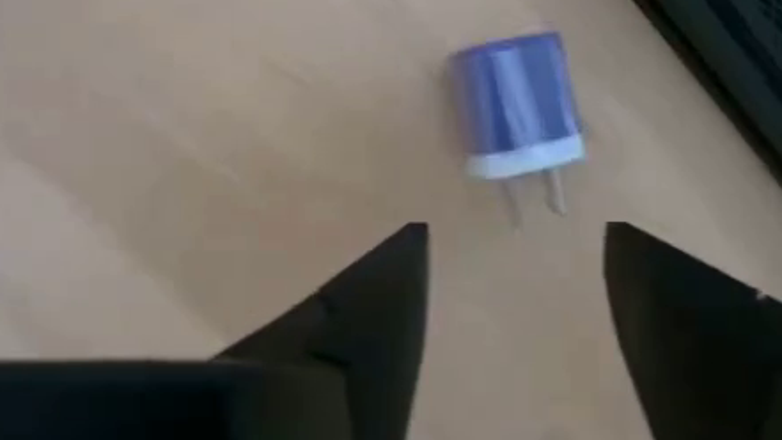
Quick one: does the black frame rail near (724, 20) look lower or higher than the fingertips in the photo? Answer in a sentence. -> In the photo, the black frame rail near (724, 20) appears higher than the fingertips.
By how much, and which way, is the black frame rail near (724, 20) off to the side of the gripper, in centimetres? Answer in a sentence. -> The lateral shift required before the jaws line up with the black frame rail near (724, 20) is 7.0 cm right.
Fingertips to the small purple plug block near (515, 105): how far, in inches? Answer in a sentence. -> The separation between the fingertips and the small purple plug block near (515, 105) measures 1.9 in.
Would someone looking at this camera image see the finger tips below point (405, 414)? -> No.
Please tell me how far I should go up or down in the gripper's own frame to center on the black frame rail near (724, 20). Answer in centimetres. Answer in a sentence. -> The up/down move of the end effector in its own frame that lines it up with the black frame rail near (724, 20) is 2.9 cm up.
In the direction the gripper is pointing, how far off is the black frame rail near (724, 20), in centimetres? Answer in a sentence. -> The approach-axis offset between the TCP and the black frame rail near (724, 20) is 8.3 cm.
